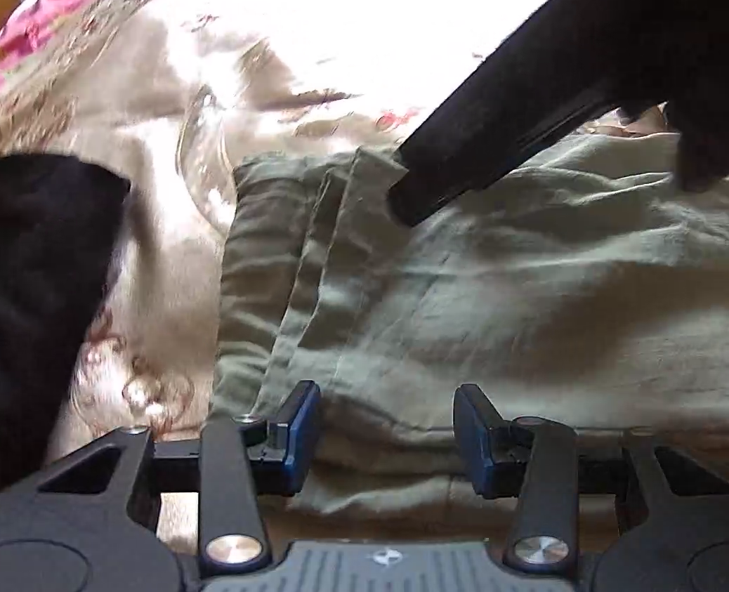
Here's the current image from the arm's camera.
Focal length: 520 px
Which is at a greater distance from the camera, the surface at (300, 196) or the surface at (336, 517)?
surface at (300, 196)

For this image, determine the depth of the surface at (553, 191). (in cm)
23.0

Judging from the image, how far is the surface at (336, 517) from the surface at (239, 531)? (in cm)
12.2

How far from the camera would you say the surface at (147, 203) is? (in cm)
29.1

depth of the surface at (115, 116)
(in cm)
35.6

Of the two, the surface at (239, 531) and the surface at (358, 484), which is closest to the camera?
surface at (239, 531)

